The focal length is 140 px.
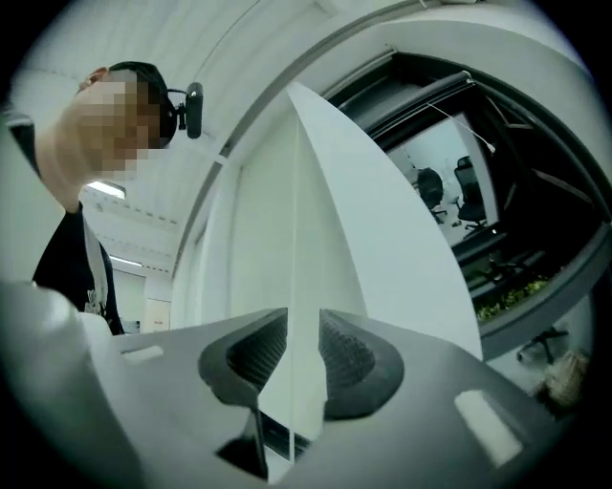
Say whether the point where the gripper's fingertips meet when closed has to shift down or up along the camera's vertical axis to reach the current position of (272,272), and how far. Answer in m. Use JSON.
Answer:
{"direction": "down", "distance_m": 0.066}

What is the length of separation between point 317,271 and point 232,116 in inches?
52.91

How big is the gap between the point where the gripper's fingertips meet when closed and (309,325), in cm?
29.5

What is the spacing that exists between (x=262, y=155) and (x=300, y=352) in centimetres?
113.4

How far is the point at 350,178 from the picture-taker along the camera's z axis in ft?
0.585

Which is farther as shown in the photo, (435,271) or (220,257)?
(220,257)

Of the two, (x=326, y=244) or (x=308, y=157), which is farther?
(x=308, y=157)

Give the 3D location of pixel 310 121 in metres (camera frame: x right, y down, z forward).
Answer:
(0.014, -0.289, 0.297)

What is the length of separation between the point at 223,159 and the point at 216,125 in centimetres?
34.3

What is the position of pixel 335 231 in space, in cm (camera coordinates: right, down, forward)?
(8.3, -2.1, 38.6)

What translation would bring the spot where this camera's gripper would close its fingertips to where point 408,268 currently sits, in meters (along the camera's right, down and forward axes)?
(0.107, -0.025, 0.014)

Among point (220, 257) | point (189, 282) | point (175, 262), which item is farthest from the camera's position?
point (175, 262)

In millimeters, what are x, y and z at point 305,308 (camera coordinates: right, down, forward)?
(3, 181, 358)

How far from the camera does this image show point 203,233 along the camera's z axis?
1944mm

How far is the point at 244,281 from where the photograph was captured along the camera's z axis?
0.627 metres

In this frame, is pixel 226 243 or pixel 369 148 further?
pixel 226 243

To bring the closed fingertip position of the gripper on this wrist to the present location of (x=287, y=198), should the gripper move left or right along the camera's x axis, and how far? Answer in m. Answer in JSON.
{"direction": "left", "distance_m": 0.062}

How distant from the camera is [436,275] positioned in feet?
0.361

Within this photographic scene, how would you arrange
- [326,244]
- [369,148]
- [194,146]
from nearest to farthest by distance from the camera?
[369,148] < [326,244] < [194,146]

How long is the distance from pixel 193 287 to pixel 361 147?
2.159m

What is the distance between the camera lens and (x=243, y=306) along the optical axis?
583mm

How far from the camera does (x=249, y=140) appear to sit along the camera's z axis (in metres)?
1.021

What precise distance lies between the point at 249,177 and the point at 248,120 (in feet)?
2.081

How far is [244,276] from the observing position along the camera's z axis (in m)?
0.634

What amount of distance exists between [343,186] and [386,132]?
49.5 centimetres

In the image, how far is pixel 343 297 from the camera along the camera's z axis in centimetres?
31.7

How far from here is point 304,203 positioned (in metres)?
0.491
